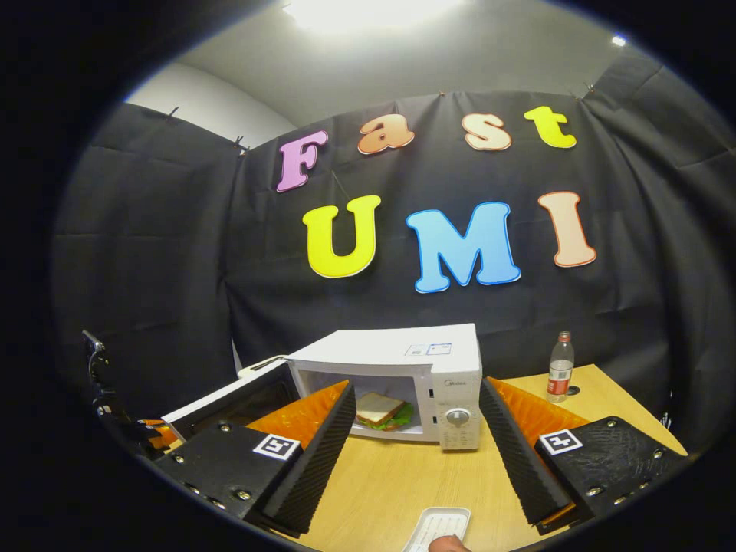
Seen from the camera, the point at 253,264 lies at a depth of 106.4 cm.
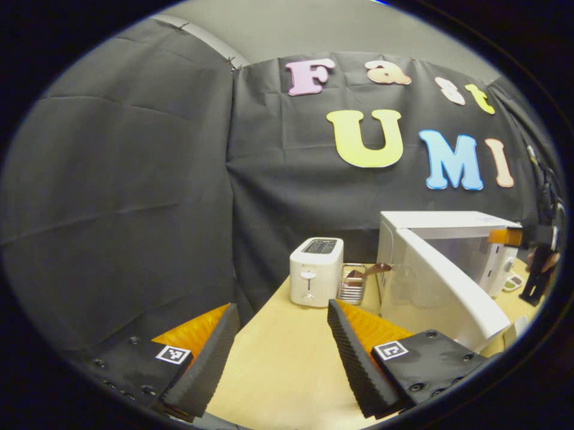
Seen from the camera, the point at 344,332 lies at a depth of 9.1 cm.
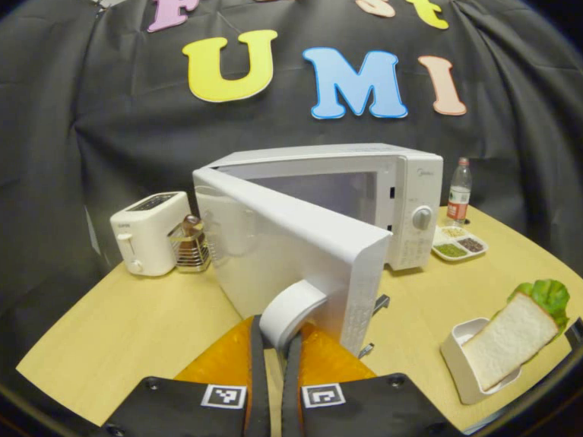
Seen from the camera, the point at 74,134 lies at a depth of 60.7 cm.
